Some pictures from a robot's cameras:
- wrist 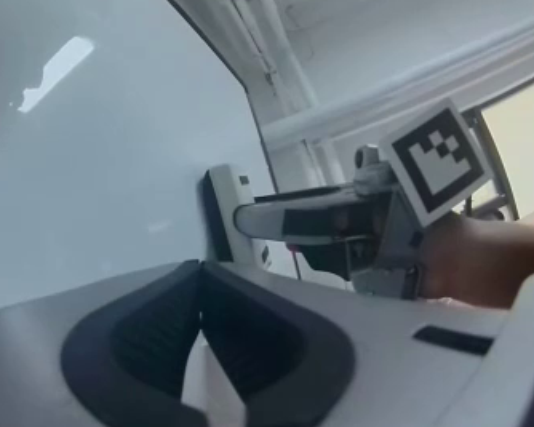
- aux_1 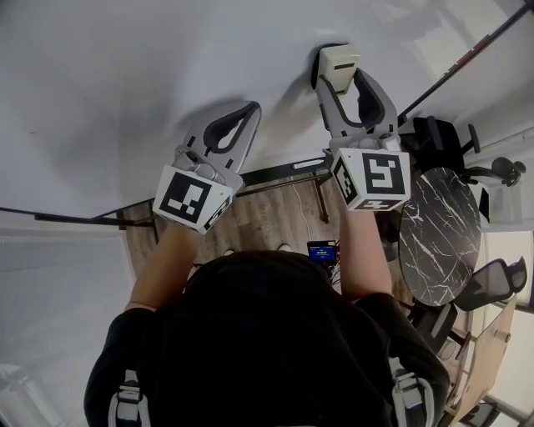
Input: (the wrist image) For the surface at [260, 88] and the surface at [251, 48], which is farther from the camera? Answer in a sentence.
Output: The surface at [260, 88] is farther.
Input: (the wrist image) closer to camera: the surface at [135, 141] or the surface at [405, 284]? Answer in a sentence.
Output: It looks like the surface at [135, 141] is nearer.
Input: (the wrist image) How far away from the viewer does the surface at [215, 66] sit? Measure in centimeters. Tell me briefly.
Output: Around 36.9 centimetres.
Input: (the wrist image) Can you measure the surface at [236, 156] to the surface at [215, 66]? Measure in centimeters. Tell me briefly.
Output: Straight line: 18.5 centimetres.
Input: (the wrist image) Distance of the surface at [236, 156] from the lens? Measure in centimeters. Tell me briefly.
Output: Depth: 34.2 centimetres.
